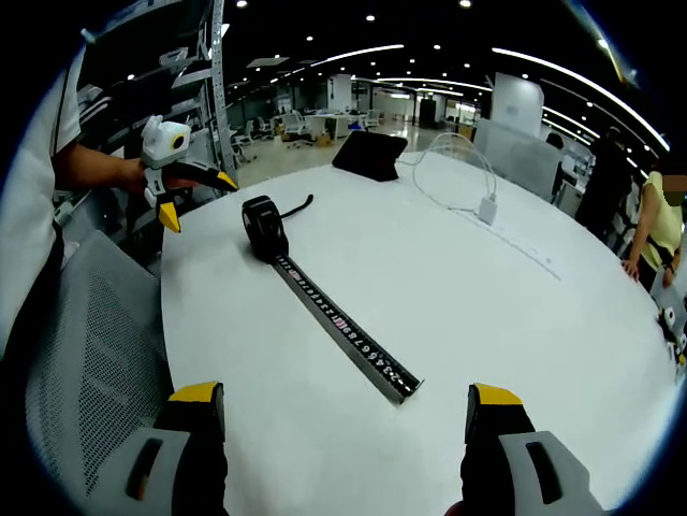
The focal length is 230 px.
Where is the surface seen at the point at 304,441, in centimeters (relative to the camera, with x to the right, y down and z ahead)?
(-3.5, 13.9, 15.1)

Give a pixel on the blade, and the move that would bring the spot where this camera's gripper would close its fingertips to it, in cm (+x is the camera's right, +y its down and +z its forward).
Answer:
(339, 324), offset (-1.0, -1.1, 10.7)

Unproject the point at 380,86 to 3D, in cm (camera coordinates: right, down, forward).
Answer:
(88.4, -479.1, 428.1)

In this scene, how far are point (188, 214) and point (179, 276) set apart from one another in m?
0.278

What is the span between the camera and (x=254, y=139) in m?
4.407

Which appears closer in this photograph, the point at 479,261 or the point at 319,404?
the point at 319,404

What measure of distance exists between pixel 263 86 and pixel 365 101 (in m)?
2.593

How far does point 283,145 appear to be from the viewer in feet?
13.467

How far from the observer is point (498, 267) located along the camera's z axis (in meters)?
0.316

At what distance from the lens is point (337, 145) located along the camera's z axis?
3.910 meters

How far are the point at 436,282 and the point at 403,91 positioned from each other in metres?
6.433

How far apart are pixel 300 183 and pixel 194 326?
44.9 centimetres

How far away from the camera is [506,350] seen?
0.679 feet

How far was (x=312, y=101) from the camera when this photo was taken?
4.579m

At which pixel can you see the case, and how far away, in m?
(263, 226), 0.288 m

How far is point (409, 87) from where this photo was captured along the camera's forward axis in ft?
14.033

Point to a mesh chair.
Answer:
(86, 324)

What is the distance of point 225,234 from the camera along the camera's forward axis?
38.6cm

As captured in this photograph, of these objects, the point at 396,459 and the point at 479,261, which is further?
the point at 479,261
